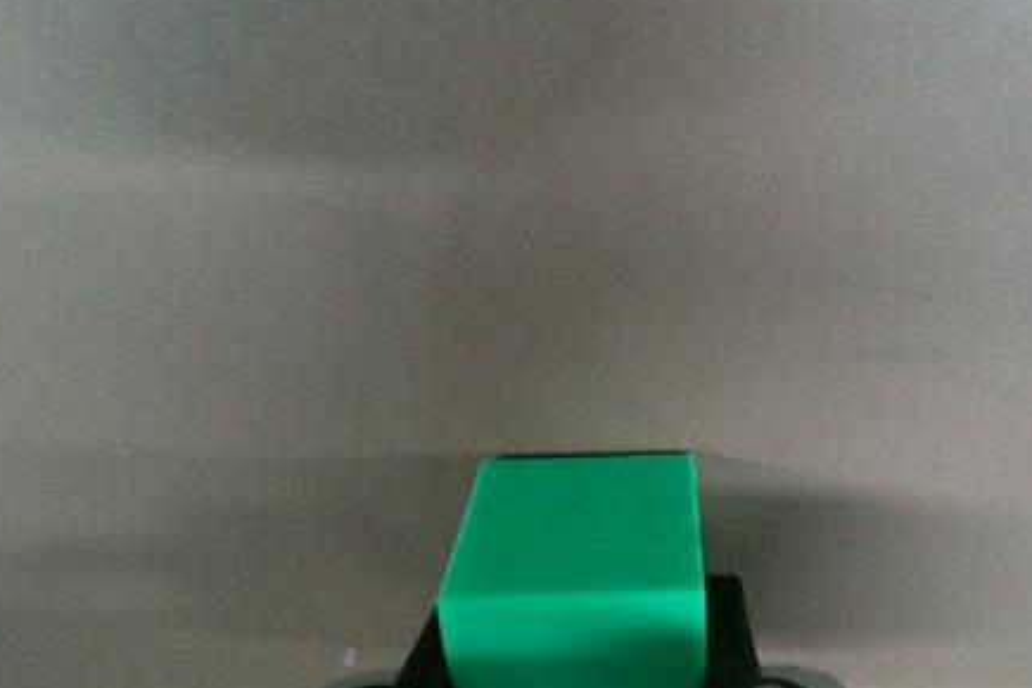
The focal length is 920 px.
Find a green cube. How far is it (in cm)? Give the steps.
Pixel: (570, 601)
Opposite edges: (443, 627), (706, 618)
Size in the image = √((706 - 443)² + (627 - 618)²) = 263 px
Real size ≈ 3.6 cm
Depth = focal length · real size / size in the image = 920 · 3.6 / 263 = 12.6 cm
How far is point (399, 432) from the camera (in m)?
0.152
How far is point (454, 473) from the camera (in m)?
0.155
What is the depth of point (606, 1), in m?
0.126
